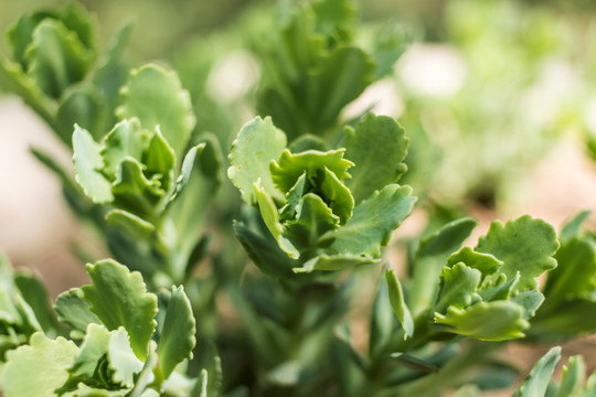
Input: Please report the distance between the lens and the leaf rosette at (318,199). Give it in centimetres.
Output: about 23.8 cm
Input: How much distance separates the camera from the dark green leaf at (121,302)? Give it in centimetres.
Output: about 24.0 cm
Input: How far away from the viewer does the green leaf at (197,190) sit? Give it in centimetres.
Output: about 29.8 cm
